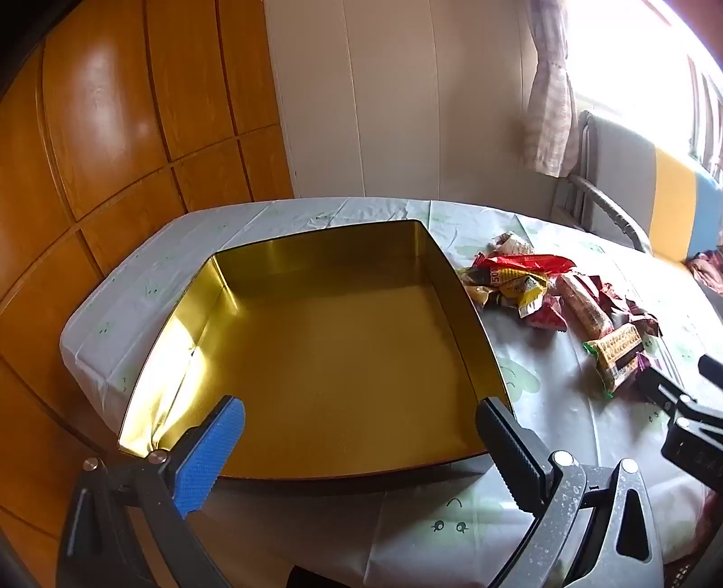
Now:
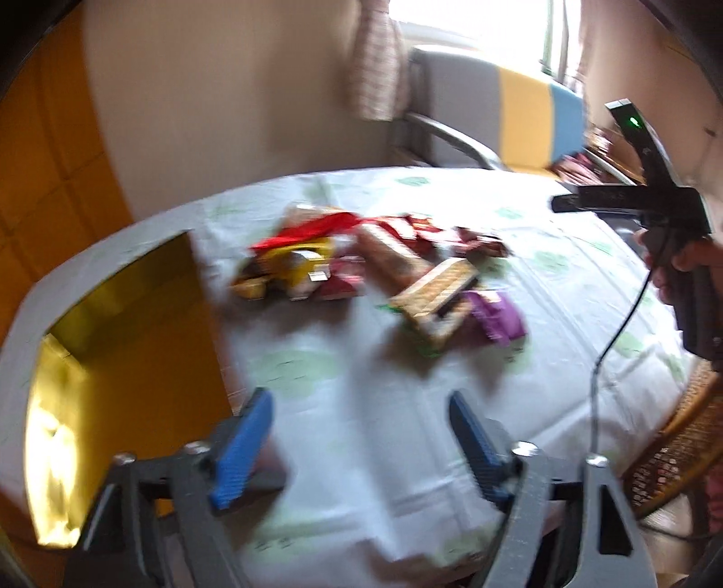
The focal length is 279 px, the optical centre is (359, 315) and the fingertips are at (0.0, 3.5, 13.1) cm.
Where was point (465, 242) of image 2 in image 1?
[632, 314]
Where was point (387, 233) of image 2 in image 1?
[582, 286]
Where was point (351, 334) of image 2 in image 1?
[549, 361]
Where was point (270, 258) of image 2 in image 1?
[503, 274]
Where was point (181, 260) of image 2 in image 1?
[391, 246]
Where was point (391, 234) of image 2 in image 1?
[584, 288]
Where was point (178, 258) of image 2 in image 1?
[388, 243]
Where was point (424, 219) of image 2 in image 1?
[606, 284]
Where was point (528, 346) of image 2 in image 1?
[661, 413]
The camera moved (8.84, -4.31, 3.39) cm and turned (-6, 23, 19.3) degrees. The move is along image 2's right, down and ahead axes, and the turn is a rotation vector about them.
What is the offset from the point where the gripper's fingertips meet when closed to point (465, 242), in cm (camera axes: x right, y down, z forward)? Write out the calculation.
Same point in image 1: (632, 314)
Lens distortion: too large to triangulate
Depth ≈ 28.3 cm
Right of the camera ≈ 11.7 cm
Down from the camera ≈ -8.1 cm
Offset = (right, down, depth) − fingertips = (11.7, -8.1, 28.3) − (0.0, 3.5, 13.1) = (11.7, -11.6, 15.2) cm
Would the fingertips close on that exact spot? no
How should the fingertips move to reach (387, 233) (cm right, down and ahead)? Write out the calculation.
Same point in image 1: (582, 286)
Lens distortion: too large to triangulate
Depth ≈ 27.9 cm
Right of the camera ≈ 2.9 cm
Down from the camera ≈ -8.6 cm
Offset = (right, down, depth) − fingertips = (2.9, -8.6, 27.9) − (0.0, 3.5, 13.1) = (2.9, -12.1, 14.8) cm
Would the fingertips close on that exact spot? no
